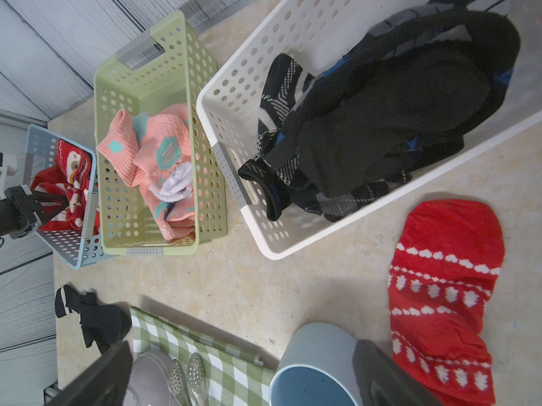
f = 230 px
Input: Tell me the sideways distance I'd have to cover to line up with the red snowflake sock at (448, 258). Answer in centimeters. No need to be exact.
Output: 20 centimeters right
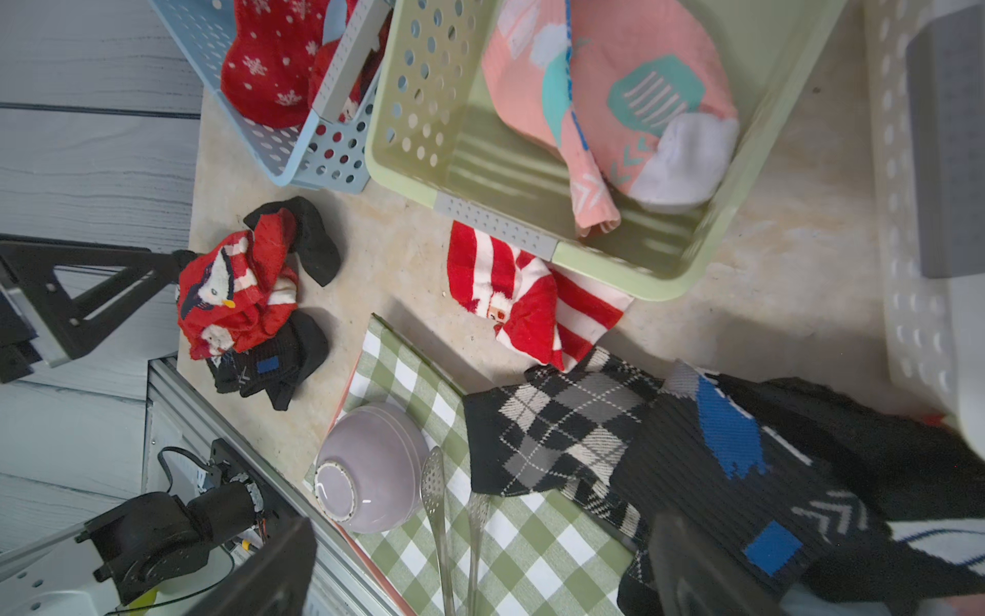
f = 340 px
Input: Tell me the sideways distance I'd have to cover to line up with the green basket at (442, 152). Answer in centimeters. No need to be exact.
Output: 4 centimeters left
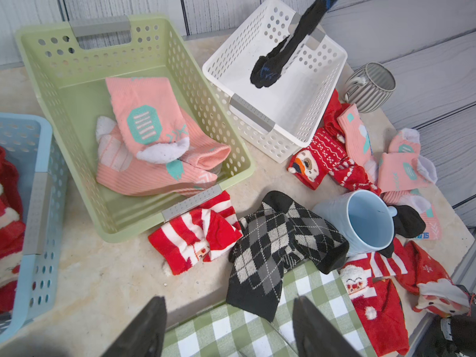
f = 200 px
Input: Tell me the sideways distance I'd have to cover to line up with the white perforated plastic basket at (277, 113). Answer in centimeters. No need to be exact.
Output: 12 centimeters right
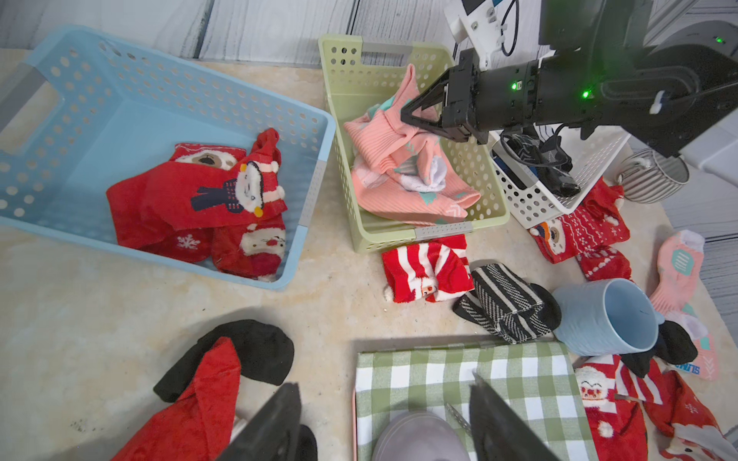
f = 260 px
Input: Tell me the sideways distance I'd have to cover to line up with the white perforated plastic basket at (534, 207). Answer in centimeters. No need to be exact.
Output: 24 centimeters right
